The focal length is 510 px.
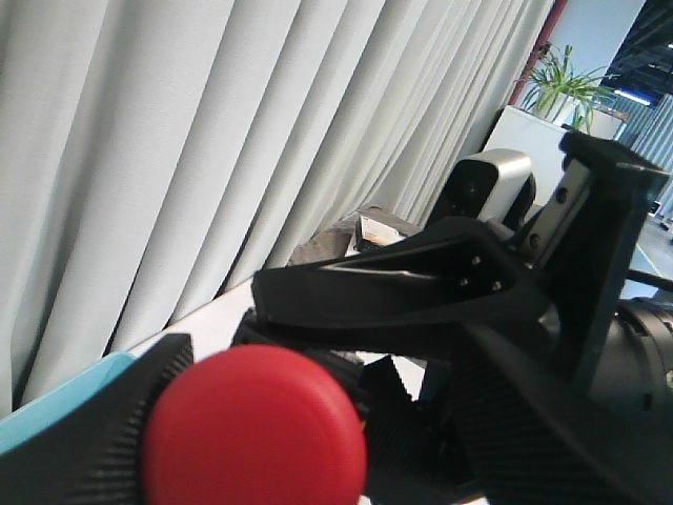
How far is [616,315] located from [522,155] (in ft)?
0.268

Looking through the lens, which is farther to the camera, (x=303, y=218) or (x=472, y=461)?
(x=303, y=218)

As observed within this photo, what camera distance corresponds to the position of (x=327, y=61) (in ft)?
2.384

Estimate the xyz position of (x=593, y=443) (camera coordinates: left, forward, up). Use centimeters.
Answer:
(-3.5, 7.1, -2.9)

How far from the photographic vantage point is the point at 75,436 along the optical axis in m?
0.073

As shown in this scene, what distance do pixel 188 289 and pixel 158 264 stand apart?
14.8cm

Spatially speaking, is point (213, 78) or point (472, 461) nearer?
point (472, 461)

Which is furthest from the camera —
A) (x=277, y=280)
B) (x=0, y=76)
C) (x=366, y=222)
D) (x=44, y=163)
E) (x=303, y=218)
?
(x=366, y=222)

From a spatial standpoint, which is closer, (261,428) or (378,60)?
(261,428)

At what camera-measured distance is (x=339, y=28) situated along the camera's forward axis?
70.7cm

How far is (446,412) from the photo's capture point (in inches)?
6.01

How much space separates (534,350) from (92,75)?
384 mm

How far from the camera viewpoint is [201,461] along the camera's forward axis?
0.266ft

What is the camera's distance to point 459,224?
6.70 inches

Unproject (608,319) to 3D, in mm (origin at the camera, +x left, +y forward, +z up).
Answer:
(-71, 136, -24)

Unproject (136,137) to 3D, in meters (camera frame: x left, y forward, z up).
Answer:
(0.165, 0.426, 0.075)

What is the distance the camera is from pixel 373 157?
129.1 cm

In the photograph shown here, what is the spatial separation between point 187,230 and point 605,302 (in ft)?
1.699

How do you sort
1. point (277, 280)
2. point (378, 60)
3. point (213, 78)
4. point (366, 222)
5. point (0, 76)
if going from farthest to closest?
point (366, 222) → point (378, 60) → point (213, 78) → point (0, 76) → point (277, 280)

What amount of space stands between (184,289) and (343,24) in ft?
1.389

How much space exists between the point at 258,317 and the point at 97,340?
510 millimetres

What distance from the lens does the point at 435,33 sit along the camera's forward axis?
3.790ft

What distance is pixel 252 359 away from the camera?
8.6 centimetres
